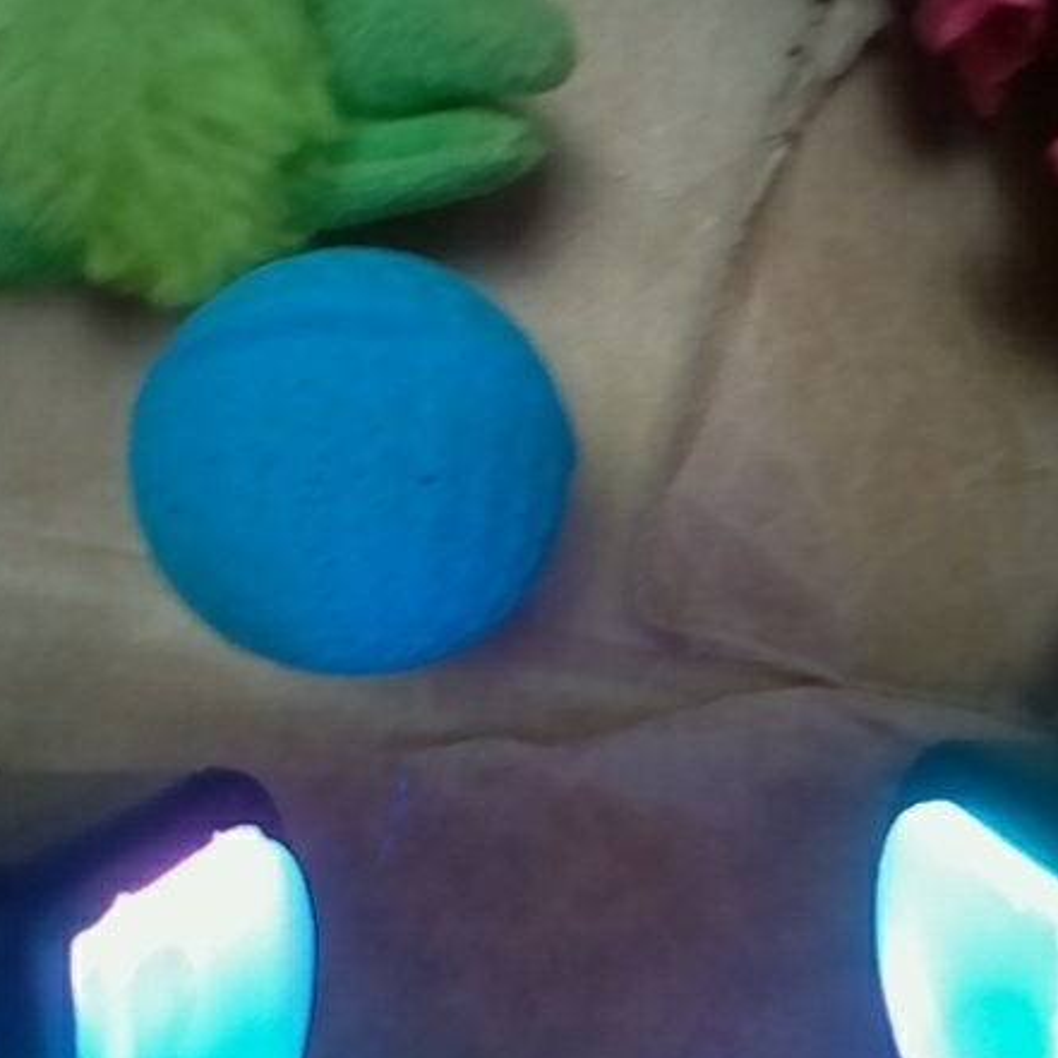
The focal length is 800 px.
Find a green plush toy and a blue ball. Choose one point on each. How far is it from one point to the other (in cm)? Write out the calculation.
Green plush toy: pixel (193, 104), depth ≈ 6.2 cm
Blue ball: pixel (351, 461), depth ≈ 6.5 cm
Difference across the image ≈ 3.2 cm
Depth difference = 6.5 - 6.2 = 0.3 cm
Total distance = √(difference across the image² + depth difference²) = √(3.2² + 0.3²) = 3.2 cm
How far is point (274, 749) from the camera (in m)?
0.101
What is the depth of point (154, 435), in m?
0.066
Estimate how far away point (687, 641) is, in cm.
9.7
